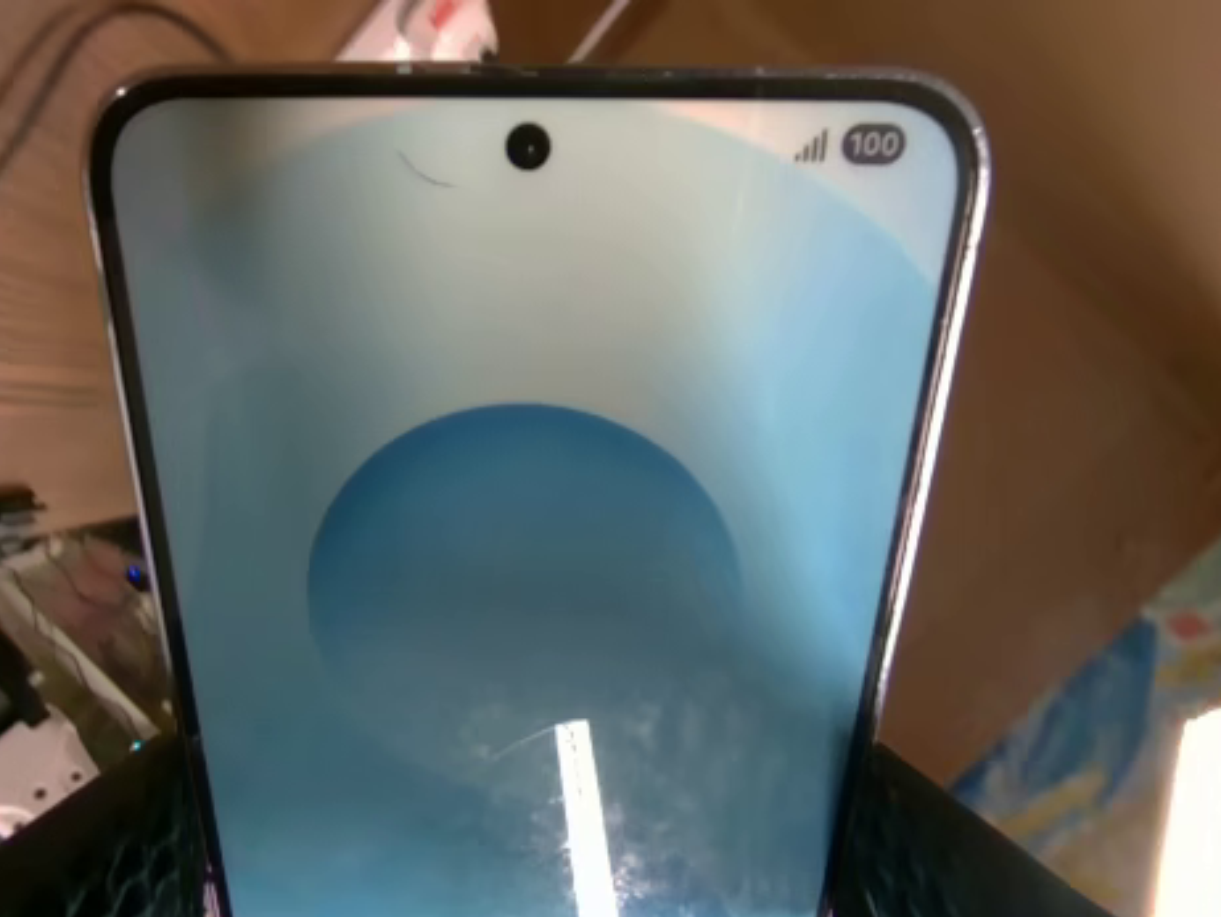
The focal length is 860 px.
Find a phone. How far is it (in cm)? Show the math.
Location: (535, 313)
Edge pixels: (144, 508), (921, 508)
Size in pixels = 921 - 144 = 777 px
Actual size: about 7.1 cm
Depth = focal length * actual size / size in pixels = 860 * 7.1 / 777 = 7.9 cm
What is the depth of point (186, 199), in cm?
6.9
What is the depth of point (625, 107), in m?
0.067
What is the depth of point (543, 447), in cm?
7.7
